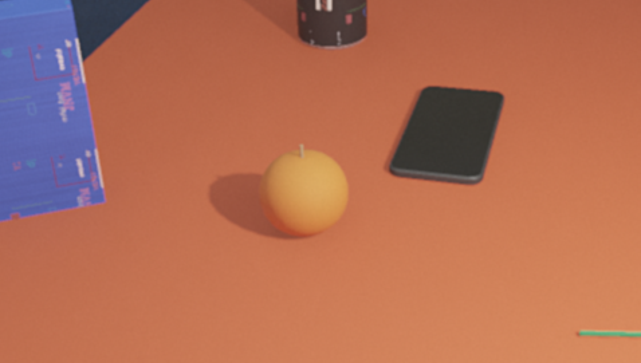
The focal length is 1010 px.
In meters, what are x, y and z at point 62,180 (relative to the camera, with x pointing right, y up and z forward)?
(-0.204, 0.001, 0.795)

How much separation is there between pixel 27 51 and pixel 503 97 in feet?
1.411

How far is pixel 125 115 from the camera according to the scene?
94.6 centimetres

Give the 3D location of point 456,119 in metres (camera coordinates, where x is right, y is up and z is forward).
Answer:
(0.120, 0.054, 0.899)

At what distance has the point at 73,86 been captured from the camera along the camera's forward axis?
2.489 ft

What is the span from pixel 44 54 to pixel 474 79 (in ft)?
1.401

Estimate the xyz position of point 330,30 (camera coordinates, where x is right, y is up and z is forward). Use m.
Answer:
(0.010, 0.155, 1.039)

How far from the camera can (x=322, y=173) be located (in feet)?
2.414

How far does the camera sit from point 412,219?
782 mm

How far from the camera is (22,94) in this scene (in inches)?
29.53

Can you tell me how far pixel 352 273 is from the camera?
72.5 centimetres

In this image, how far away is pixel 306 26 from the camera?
104.9 centimetres

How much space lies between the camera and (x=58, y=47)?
0.740 m

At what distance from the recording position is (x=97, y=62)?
3.450 ft
